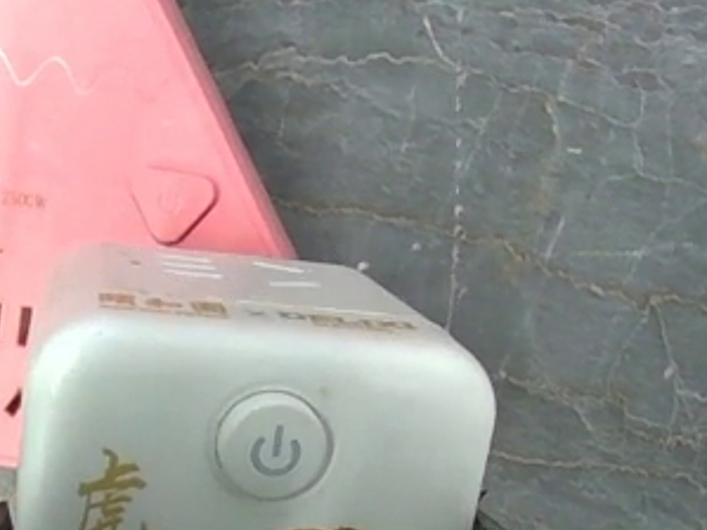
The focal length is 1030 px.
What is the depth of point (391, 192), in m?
0.229
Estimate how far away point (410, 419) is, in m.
0.122
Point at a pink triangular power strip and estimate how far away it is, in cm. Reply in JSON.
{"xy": [3, 133], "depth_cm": 19.1}
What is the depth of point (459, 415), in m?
0.123
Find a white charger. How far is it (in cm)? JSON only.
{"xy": [254, 405], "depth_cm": 11.9}
